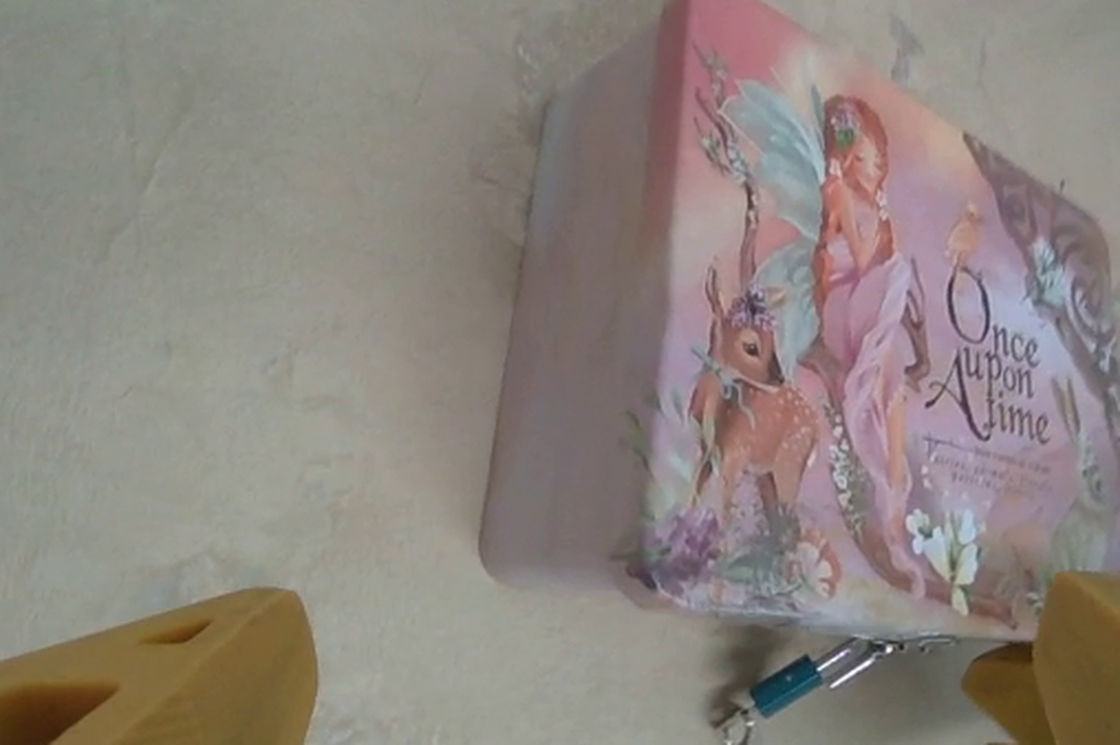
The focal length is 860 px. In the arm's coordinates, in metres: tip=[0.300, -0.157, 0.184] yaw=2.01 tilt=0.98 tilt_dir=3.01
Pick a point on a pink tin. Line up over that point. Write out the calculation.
Pink tin: at (812, 380)
Going straight down, the gripper lands at: (251, 595)
Offset right in the image ≈ 0.118 m
Offset up in the image ≈ 0.059 m
Image right, in the arm's axes = (cos(yaw), sin(yaw)) = (cos(2.01), sin(2.01)) = (-0.425, 0.905)
Image up, in the arm's axes = (-sin(yaw), cos(yaw)) = (-0.905, -0.425)
Move = offset right × image right + offset up × image up = 0.118 × (-0.425, 0.905) + 0.059 × (-0.905, -0.425) = (-0.104, 0.082) m
Target = tip + move = (0.300, -0.157) + (-0.104, 0.082) = (0.196, -0.075) m
Length of the move = √((-0.104)² + 0.082²) = 0.132 m
Lined up already (within 0.02 m)? 0.132 ≥ 0.02, so no
